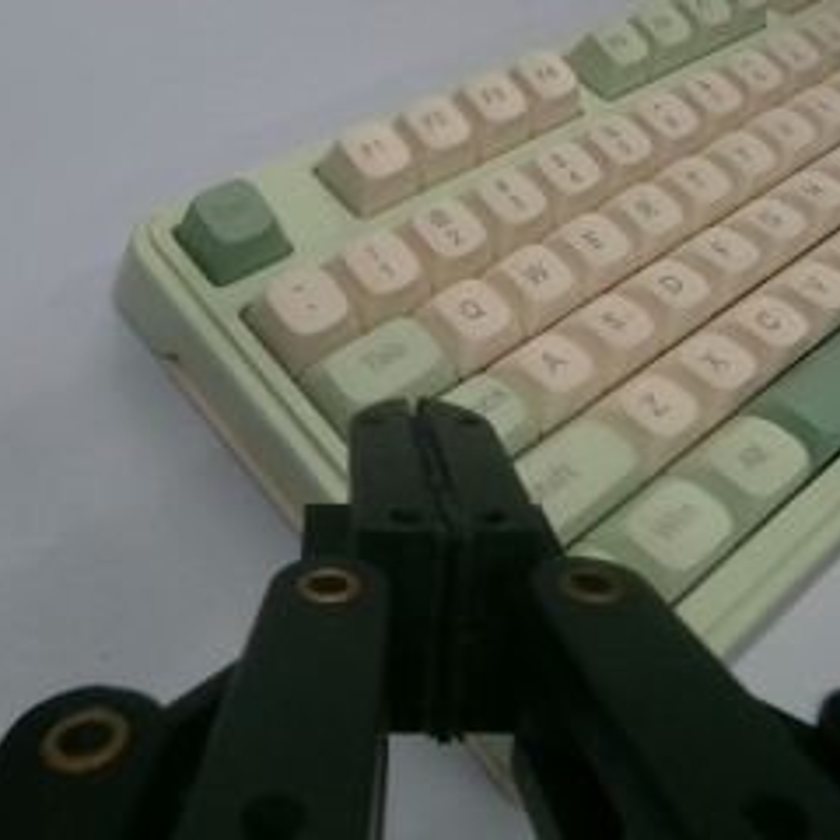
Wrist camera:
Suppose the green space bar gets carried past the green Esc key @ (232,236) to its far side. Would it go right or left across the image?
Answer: Left.
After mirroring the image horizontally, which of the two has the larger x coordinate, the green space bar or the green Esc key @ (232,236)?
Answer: The green Esc key.
